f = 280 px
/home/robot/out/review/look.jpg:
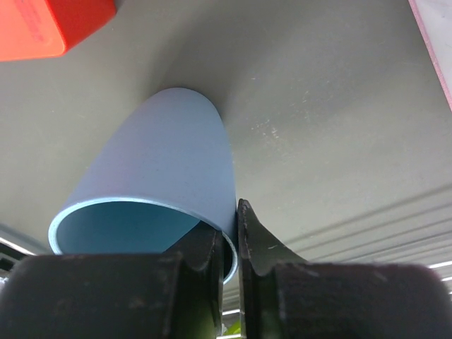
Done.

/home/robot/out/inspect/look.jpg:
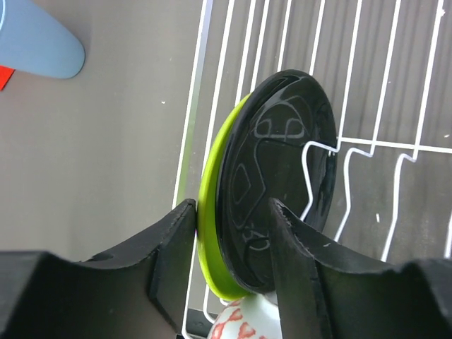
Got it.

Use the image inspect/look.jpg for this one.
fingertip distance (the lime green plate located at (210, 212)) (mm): 16
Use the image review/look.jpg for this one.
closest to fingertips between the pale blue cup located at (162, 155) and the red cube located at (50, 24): pale blue cup
